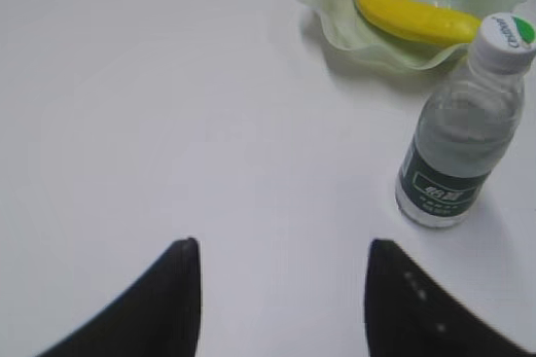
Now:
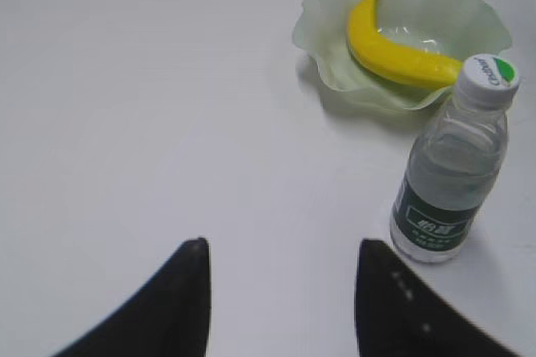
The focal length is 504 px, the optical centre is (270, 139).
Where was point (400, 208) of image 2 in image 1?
[407, 174]
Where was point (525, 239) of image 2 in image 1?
[534, 203]
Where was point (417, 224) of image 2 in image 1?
[424, 190]
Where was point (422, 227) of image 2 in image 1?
[429, 194]
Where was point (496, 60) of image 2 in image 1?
[516, 19]
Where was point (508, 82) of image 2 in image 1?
[528, 44]
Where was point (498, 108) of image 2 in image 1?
[516, 72]
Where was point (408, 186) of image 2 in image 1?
[417, 153]
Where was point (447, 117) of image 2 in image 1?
[460, 81]
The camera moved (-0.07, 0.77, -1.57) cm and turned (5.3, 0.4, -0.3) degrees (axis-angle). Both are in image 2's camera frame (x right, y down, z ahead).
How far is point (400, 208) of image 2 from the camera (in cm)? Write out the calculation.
Same point in image 1: (407, 174)
Lens distortion: small
Corrected for the turn = (407, 174) rotated by (-5.3, -0.4, 0.3) degrees = (404, 222)
Shift in y = 222 − 208 = 14 px
Pixels from centre = 222 − 139 = 83 px
Depth = (focal length × move down − pixels from centre × move ahead) / shift = (504 × 0.77 − 83 × (-1.57)) / 14 = (388.08 − (-130.31)) / 14 = 518.39 / 14 = 37.0 cm
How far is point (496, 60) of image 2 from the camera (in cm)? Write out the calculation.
Same point in image 1: (516, 19)
Lens distortion: small
Corrected for the turn = (516, 19) rotated by (-5.3, -0.4, 0.3) degrees = (508, 69)
Shift in x = 508 − 496 = 12 px
Pixels from centre = 508 − 270 = 238 px
Depth = (focal length × move right − pixels from centre × move ahead) / shift = (504 × (-0.07) − 238 × (-1.57)) / 12 = (-35.28 − (-373.66)) / 12 = 338.38 / 12 = 28.2 cm
